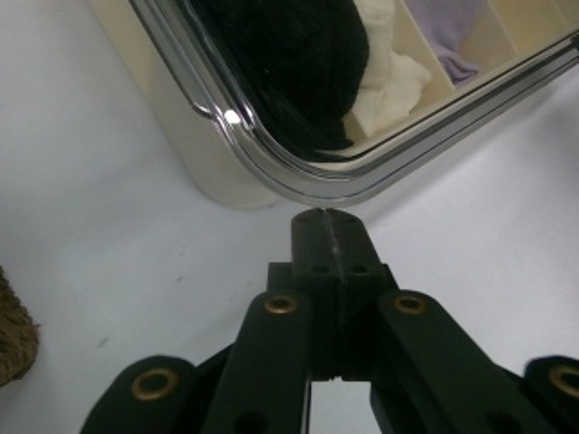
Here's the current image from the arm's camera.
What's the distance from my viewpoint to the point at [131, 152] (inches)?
Close to 6.4 inches.
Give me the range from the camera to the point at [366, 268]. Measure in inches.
It's about 3.2 inches away.
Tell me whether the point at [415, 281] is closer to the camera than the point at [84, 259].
no
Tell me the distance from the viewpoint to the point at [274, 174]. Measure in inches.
Roughly 4.1 inches.
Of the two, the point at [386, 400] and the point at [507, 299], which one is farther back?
The farther one is the point at [507, 299].
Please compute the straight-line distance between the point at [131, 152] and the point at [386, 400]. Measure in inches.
It's about 5.4 inches.
